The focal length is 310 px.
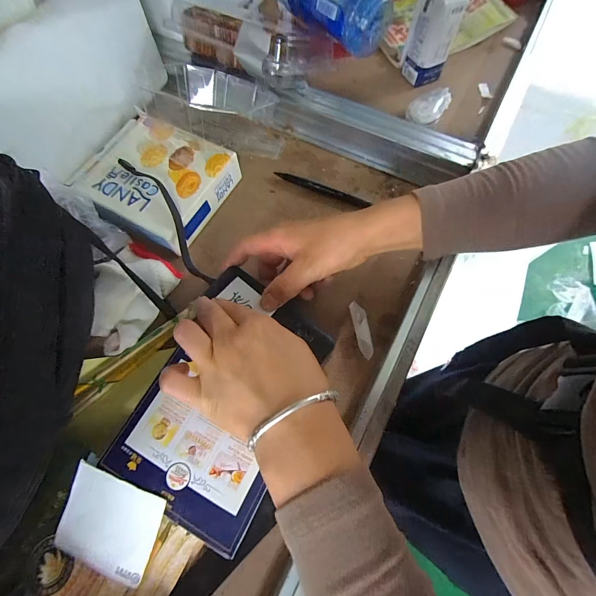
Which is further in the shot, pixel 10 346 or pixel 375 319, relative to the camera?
pixel 375 319

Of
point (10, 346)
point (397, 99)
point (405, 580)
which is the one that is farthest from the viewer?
point (397, 99)

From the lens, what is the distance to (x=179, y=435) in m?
0.243

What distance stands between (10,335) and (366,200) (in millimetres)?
360

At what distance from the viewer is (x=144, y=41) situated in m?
0.396

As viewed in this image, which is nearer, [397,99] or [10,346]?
[10,346]

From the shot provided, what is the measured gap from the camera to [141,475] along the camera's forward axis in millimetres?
234

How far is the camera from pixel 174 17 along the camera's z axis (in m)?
0.404

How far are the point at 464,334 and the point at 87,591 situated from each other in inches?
56.15

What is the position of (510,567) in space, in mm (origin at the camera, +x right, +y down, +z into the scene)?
(197, 250, 284)

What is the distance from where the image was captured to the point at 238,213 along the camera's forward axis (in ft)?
1.270

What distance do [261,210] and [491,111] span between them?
0.359 meters

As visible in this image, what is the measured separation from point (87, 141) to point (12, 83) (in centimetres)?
8.0

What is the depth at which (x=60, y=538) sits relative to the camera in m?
0.237

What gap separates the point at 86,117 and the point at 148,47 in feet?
0.431

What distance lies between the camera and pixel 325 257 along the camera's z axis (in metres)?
0.264

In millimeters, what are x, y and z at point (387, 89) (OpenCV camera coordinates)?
(132, -309, 456)

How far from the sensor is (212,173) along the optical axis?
14.15 inches

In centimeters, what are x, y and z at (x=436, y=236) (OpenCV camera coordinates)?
(12.6, -5.6, 28.0)

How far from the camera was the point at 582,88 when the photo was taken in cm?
138.3

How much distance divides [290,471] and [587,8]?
1.923 meters

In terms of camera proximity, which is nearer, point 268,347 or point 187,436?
point 268,347

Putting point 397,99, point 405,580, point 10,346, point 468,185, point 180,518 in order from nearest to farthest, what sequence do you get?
point 405,580 < point 10,346 < point 180,518 < point 468,185 < point 397,99
